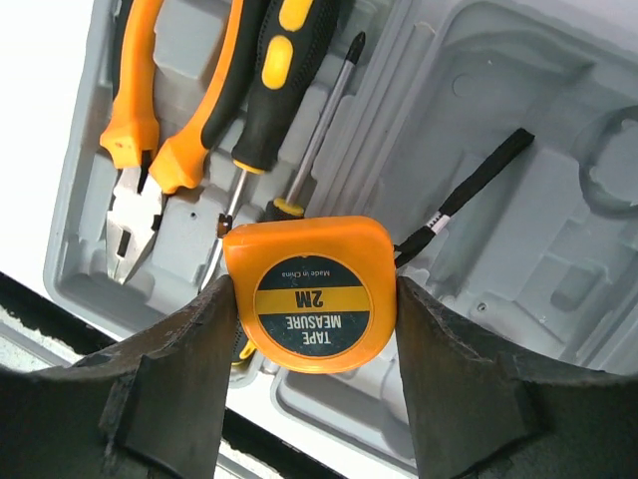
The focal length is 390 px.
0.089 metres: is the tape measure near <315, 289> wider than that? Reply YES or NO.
NO
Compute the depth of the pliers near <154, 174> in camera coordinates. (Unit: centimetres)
Approximately 17.2 centimetres
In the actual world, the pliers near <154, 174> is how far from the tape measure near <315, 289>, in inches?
Approximately 3.7 inches
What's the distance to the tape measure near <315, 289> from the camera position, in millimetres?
Approximately 132 millimetres
